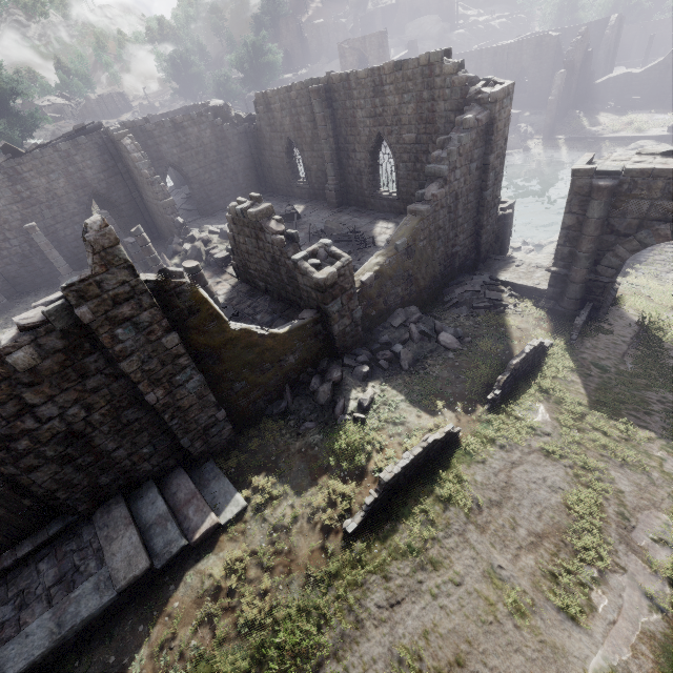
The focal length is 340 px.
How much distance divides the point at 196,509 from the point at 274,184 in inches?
996

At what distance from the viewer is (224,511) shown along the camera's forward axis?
8586mm

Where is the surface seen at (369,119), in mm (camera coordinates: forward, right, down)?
(17578, 1730, -11343)

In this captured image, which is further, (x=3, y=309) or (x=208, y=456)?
(x=3, y=309)

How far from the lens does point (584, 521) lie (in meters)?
7.19

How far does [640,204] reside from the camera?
1067 cm

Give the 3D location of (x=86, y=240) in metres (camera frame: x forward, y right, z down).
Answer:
(6.34, -4.71, -1.81)

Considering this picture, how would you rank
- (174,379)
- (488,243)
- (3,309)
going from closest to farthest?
(174,379)
(488,243)
(3,309)

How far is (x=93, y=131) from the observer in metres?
20.9

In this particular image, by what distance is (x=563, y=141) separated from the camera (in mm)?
35125

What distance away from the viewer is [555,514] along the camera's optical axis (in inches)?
293

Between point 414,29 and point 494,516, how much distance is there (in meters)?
90.0

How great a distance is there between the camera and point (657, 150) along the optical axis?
1138cm

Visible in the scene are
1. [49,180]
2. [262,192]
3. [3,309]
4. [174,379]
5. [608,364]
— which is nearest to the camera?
[174,379]

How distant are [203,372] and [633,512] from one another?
34.7 feet

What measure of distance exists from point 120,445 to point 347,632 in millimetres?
6590

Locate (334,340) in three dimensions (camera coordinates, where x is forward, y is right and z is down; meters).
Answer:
(11.72, -0.05, 0.13)

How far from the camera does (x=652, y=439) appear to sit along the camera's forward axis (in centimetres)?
862

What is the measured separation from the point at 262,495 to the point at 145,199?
21.1 metres

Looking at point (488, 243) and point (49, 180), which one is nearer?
point (488, 243)

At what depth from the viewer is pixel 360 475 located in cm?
901

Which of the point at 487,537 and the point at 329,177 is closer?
the point at 487,537

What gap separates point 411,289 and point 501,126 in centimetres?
739
